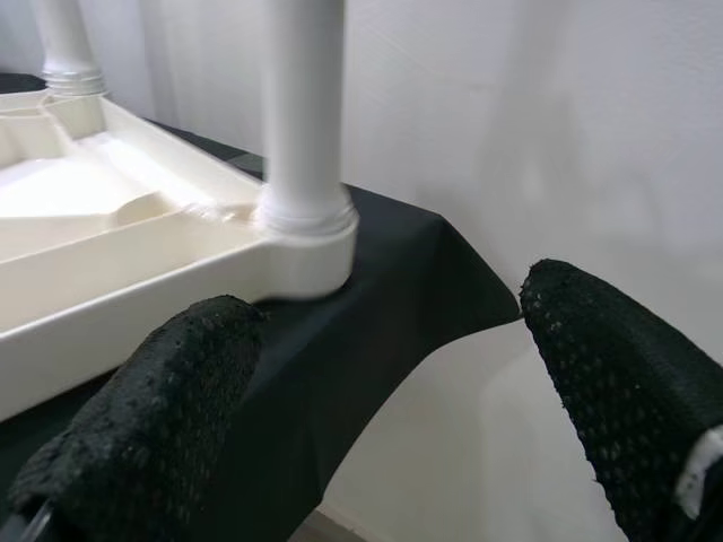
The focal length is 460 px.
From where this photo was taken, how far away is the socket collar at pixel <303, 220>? Looks like 23.6 cm.
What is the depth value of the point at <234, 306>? 9.5 cm from the camera.
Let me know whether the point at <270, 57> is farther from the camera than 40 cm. No.
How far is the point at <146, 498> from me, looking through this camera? 6.0 cm, roughly.
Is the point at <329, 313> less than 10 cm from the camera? No.
